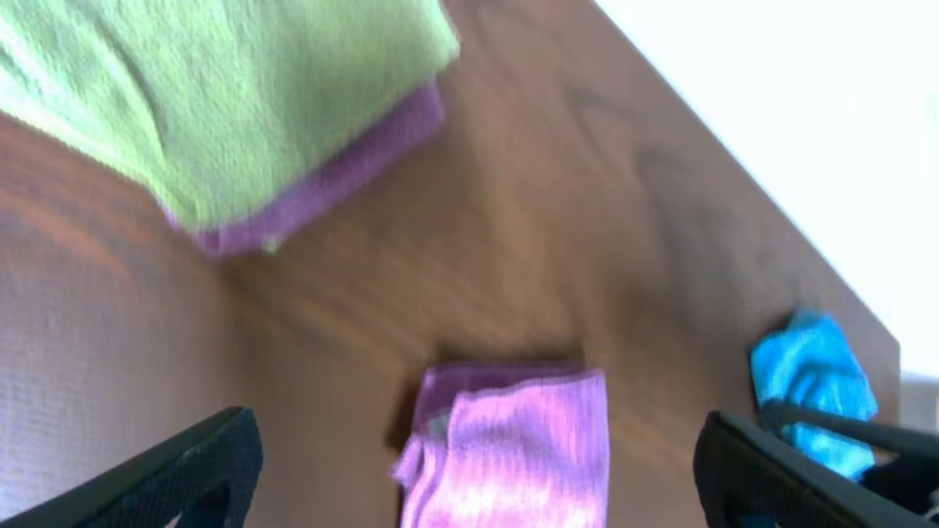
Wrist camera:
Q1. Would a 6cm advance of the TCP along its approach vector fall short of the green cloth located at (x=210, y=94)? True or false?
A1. True.

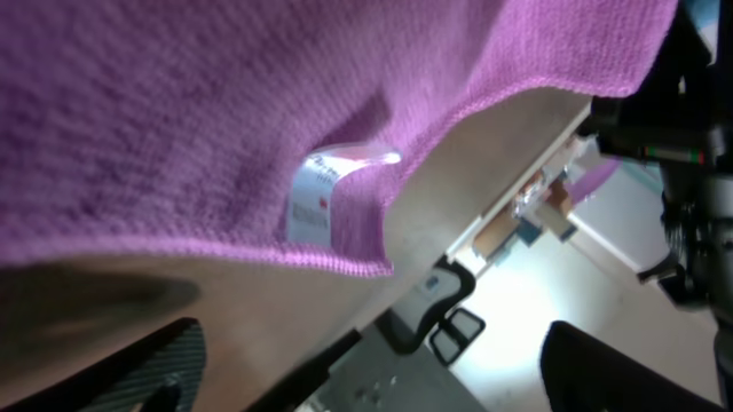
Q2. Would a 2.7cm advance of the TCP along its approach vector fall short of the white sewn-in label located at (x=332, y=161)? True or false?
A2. False.

